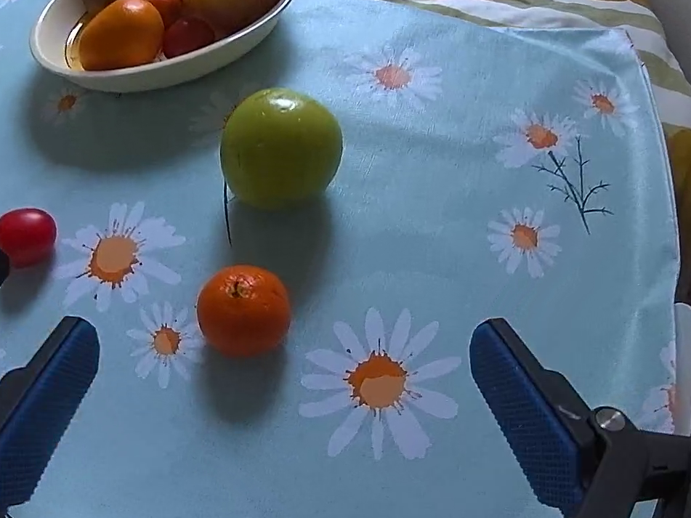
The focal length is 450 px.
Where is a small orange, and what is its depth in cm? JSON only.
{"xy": [241, 309], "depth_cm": 15.5}
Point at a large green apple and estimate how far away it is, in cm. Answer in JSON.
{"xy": [281, 145], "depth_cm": 17.8}
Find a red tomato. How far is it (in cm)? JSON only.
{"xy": [23, 234], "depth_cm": 18.9}
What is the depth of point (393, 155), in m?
0.227
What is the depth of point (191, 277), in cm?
19.6
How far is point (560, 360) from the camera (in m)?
0.157
